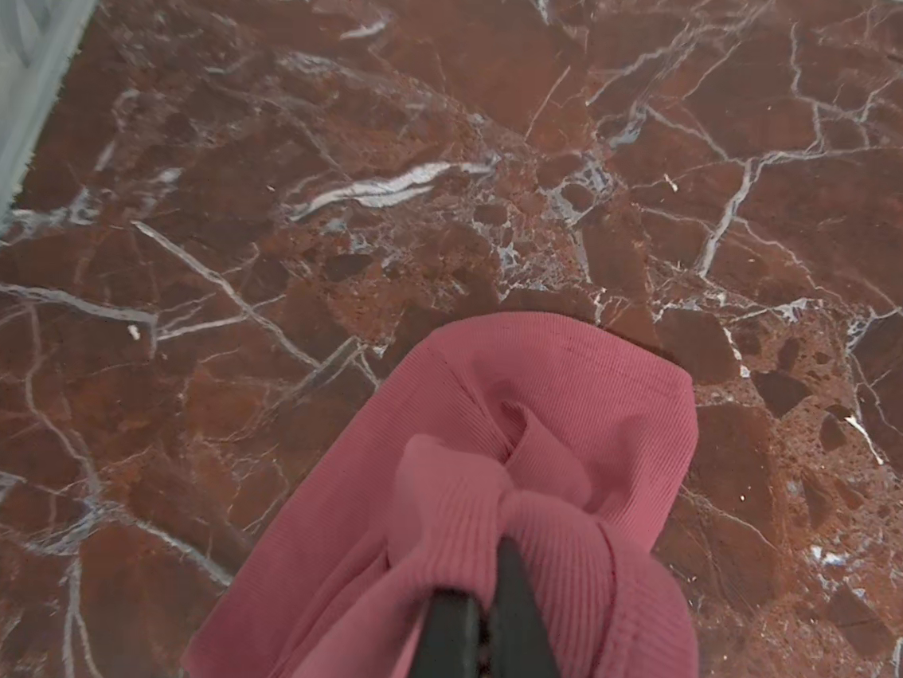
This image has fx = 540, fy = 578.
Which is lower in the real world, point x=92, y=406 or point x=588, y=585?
point x=92, y=406

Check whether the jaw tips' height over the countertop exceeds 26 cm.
No

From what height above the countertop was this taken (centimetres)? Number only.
30.2

